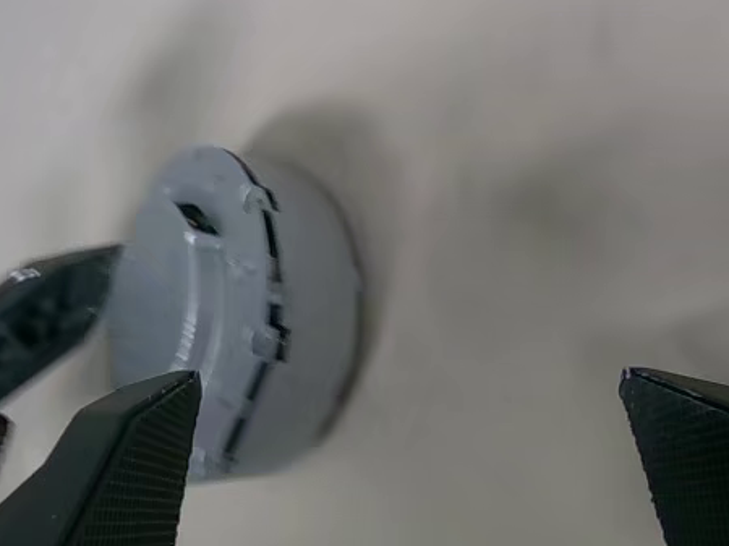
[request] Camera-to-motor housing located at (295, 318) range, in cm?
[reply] 15.2 centimeters
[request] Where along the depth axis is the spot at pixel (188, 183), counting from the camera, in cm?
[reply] 16.7 centimeters
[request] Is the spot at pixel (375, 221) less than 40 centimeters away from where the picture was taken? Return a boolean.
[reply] true
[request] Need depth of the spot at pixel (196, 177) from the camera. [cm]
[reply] 16.5 centimeters
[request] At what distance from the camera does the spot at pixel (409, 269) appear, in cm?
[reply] 16.2 centimeters
